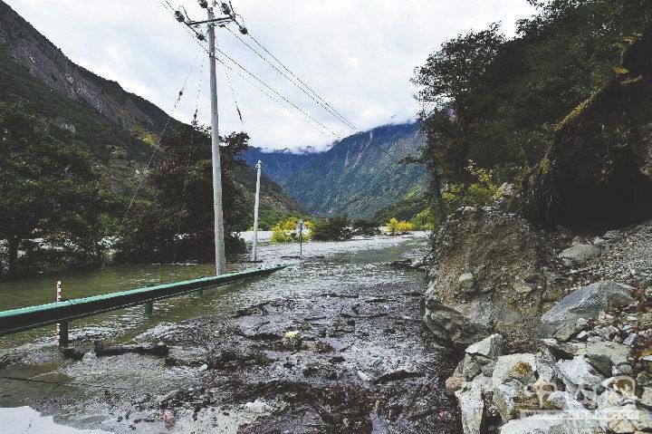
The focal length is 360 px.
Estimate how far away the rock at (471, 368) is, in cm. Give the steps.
Endpoints: (470, 354), (470, 380)
Real span ≈ 32.5 cm
Apparent span = 380 - 354 = 26 px
Distance from the camera = focal length · real span / apparent span = 360 · 32.5 / 26 = 450.0 cm
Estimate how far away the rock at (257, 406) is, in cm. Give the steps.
Endpoints: (244, 406), (271, 407)
Real span ≈ 32.1 cm
Apparent span = √((271 - 244)² + (407 - 406)²) = 27 px
Distance from the camera = focal length · real span / apparent span = 360 · 32.1 / 27 = 428.0 cm
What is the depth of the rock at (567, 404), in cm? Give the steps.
Endpoints: (555, 391), (587, 417)
Real span ≈ 35.1 cm
Apparent span = √((587 - 555)² + (417 - 391)²) = 41 px
Distance from the camera = focal length · real span / apparent span = 360 · 35.1 / 41 = 308.2 cm
